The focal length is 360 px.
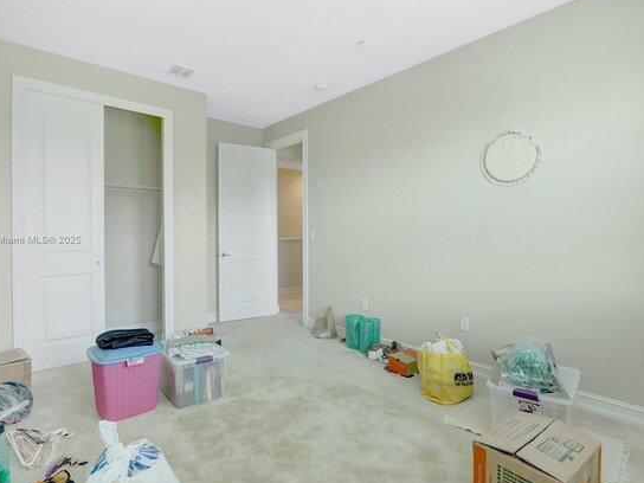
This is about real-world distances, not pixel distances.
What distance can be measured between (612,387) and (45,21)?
15.1 feet

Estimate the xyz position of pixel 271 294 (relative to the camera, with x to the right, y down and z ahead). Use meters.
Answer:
(-0.71, 0.74, 4.95)

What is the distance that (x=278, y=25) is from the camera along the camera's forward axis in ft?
8.66

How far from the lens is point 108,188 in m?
3.75

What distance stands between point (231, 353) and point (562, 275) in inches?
110

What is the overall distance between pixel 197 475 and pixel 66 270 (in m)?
2.33

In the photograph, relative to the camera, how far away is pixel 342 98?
13.1 ft

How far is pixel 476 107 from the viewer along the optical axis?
2910mm

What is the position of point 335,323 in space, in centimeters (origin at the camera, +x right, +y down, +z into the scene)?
(15, 94, 409)

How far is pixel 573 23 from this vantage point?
7.97 feet

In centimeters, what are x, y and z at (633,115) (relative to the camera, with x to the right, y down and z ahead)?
(188, -76, 223)

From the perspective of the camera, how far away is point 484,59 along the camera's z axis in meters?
2.86

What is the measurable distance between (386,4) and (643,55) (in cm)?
157

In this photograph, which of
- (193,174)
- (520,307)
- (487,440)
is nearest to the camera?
(487,440)

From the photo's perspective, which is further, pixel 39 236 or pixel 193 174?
pixel 193 174

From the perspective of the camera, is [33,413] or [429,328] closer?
[33,413]

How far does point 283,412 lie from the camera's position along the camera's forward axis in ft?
7.52

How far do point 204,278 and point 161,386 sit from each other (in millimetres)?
1506

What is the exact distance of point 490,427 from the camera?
84.2 inches

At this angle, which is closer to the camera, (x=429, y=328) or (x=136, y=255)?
(x=429, y=328)

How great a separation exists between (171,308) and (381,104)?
9.90 feet

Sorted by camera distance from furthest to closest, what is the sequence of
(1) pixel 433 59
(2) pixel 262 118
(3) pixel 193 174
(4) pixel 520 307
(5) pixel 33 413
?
(2) pixel 262 118, (3) pixel 193 174, (1) pixel 433 59, (4) pixel 520 307, (5) pixel 33 413

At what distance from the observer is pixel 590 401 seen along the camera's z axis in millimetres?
2406
